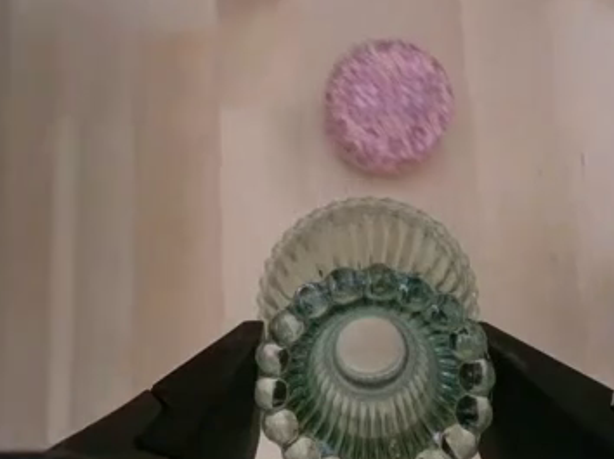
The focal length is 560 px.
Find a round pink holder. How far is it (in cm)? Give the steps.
Pixel: (387, 94)
Edge pixels: (357, 164), (416, 46)
Span in pixels = √((416 − 357)² + (164 − 46)²) = 132 px
Actual span ≈ 6.5 cm
Distance = focal length × actual span / span in pixels = 560 × 6.5 / 132 = 27.6 cm
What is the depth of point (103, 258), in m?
0.305
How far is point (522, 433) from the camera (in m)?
0.080
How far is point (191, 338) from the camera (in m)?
0.297
